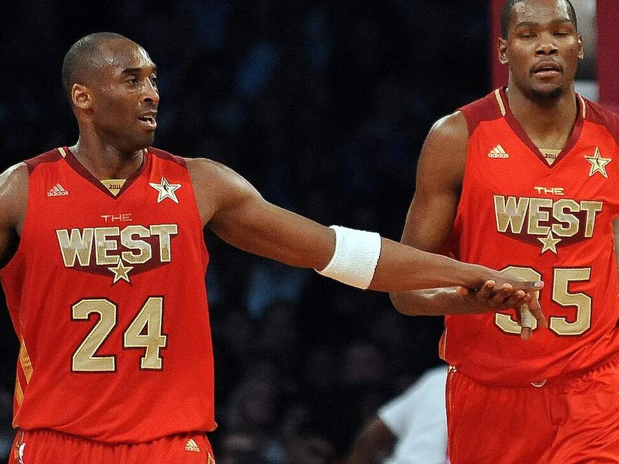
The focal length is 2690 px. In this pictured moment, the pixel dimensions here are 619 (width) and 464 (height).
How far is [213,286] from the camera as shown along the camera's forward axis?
61.3 ft

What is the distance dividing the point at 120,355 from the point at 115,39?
42.8 inches

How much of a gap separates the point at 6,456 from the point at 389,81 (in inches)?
197

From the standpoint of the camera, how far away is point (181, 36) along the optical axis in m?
20.5

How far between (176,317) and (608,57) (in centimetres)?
446

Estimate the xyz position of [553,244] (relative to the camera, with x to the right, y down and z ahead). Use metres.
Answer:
(0.83, 0.04, 9.16)

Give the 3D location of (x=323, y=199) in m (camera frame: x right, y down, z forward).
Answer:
(0.10, -0.23, 18.94)

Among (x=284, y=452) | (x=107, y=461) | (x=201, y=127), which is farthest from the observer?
(x=201, y=127)

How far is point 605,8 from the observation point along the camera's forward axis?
1221 centimetres

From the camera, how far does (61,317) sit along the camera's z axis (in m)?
8.11

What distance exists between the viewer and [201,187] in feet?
27.5

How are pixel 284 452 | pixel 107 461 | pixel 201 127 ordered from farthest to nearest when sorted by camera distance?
pixel 201 127 → pixel 284 452 → pixel 107 461

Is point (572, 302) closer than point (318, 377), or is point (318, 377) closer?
point (572, 302)

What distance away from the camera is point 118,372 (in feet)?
26.5

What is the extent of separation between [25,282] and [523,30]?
2.14 meters

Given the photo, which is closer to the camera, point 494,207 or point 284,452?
point 494,207

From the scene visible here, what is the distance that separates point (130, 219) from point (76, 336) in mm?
393

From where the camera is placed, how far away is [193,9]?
20.8 m

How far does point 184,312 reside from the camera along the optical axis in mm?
8225

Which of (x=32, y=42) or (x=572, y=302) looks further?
(x=32, y=42)

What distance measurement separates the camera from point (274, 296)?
18.7 metres

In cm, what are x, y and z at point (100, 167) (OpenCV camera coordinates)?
(-65, -20, 844)

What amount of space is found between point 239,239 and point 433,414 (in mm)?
5007
